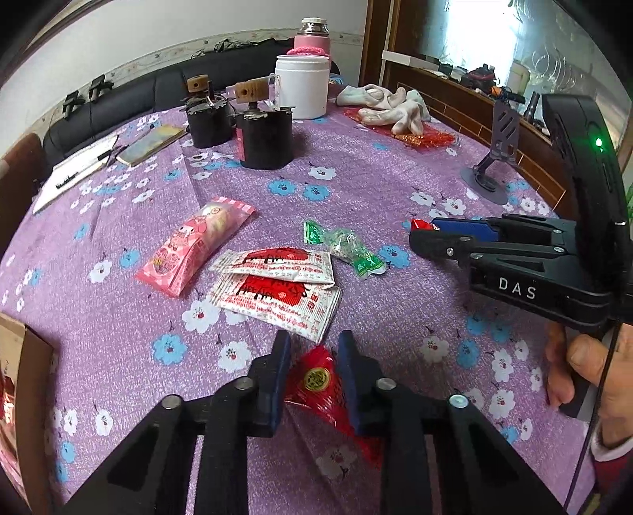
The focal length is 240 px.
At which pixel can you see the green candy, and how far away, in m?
(344, 248), 0.161 m

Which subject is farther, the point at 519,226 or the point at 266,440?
the point at 519,226

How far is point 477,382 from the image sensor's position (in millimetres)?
119

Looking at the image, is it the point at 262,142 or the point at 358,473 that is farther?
the point at 262,142

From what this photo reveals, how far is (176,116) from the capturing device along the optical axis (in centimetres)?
34.6

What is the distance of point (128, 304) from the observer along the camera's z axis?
13.6cm

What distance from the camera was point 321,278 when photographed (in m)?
0.137

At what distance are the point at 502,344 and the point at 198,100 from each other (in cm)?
45.0

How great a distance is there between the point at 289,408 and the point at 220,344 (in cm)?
5.3

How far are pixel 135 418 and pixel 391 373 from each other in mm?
154

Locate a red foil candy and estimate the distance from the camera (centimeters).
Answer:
(321,388), 10.4 centimeters

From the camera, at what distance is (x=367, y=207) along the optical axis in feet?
0.670

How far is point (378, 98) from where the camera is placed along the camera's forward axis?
1.106ft

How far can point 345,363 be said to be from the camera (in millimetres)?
94

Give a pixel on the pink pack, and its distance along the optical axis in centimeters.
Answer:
(194,246), 14.8 centimeters

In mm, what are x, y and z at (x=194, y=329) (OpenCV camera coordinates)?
(-72, 34, 133)

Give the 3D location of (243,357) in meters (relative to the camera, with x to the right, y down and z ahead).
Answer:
(-0.038, 0.047, 0.126)

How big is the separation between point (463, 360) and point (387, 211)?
0.137 m

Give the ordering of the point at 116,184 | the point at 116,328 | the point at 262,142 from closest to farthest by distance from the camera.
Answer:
the point at 116,328
the point at 262,142
the point at 116,184

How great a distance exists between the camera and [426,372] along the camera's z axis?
4.92 inches
